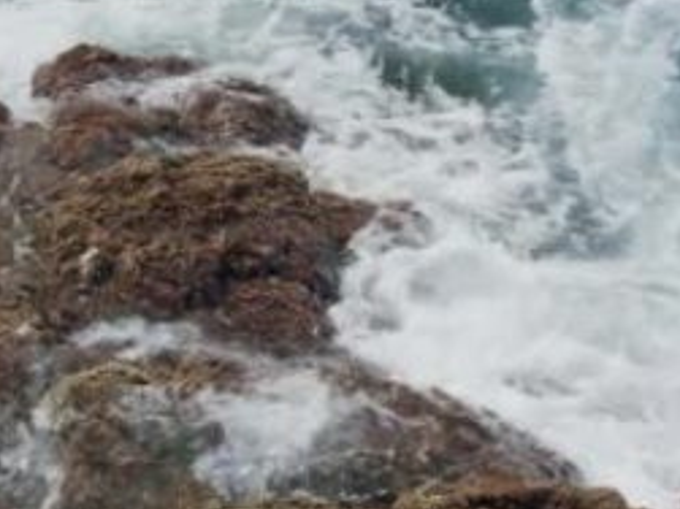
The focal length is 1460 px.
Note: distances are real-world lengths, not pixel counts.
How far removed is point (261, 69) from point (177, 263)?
15.5 ft

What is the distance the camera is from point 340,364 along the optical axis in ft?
36.4

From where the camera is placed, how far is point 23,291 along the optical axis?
11.0 m

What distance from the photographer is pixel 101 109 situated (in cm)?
1305

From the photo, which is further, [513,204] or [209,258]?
[513,204]

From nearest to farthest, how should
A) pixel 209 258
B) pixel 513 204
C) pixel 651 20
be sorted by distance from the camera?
pixel 209 258 < pixel 513 204 < pixel 651 20

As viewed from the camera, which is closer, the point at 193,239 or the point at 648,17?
the point at 193,239

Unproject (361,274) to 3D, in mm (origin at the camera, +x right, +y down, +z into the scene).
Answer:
(176, 172, 12395)

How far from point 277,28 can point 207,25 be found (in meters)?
0.78

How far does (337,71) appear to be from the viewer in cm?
1563

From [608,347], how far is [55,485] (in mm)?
5195

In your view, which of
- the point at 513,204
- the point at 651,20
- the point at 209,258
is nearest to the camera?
the point at 209,258

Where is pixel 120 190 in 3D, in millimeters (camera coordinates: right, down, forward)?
(-1785, -518, 11786)

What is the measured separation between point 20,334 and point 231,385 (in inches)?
63.8

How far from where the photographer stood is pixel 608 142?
1543 cm

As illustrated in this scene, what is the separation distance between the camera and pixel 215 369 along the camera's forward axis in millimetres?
10569

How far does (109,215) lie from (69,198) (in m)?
0.44

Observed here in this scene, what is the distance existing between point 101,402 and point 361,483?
1871 mm

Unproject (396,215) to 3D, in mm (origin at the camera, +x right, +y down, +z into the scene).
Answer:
(501, -351, 13188)

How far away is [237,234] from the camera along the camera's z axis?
1161cm

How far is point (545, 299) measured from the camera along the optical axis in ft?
42.6

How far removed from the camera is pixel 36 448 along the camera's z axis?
9867 mm
